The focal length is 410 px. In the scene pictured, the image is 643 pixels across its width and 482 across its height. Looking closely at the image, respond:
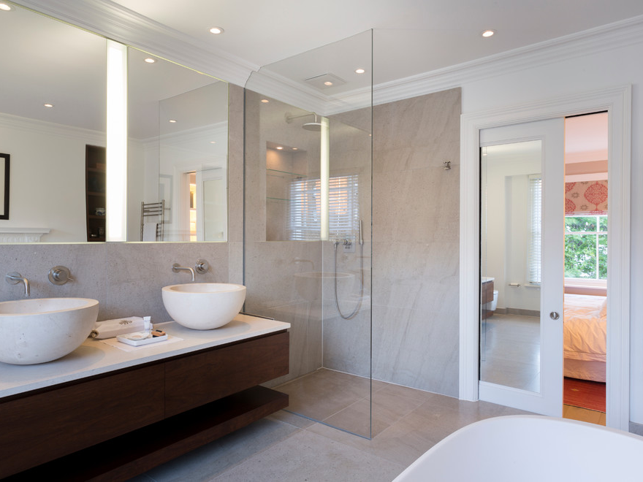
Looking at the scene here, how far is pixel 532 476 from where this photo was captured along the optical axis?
1.59m

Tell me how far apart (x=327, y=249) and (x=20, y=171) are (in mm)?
1793

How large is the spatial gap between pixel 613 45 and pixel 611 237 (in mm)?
1258

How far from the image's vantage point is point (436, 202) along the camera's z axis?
11.3 feet

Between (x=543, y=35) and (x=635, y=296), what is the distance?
1.81 metres

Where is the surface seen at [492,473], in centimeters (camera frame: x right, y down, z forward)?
(65, 89, 157)

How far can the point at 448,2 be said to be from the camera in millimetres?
2365

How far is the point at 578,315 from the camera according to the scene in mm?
3707

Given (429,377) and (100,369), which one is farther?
(429,377)

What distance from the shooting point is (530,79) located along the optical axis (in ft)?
9.94

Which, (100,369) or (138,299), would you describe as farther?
(138,299)

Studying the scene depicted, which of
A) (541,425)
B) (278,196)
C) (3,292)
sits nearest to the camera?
(541,425)

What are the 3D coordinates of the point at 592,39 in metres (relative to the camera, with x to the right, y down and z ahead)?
(1.80, -1.34, 2.74)

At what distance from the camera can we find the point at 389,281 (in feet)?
12.2

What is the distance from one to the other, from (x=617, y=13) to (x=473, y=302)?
210 cm

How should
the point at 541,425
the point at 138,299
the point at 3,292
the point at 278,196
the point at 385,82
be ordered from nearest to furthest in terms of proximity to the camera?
the point at 541,425
the point at 3,292
the point at 138,299
the point at 278,196
the point at 385,82

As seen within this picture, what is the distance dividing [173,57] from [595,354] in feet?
13.4

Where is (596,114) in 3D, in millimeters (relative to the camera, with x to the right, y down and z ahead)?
(1964, -906, 2951)

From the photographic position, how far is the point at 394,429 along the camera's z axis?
280 cm

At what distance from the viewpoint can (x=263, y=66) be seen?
10.1 ft

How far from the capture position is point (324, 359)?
2985 mm

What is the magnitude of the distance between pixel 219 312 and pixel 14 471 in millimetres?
1109

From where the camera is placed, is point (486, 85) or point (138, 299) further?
point (486, 85)
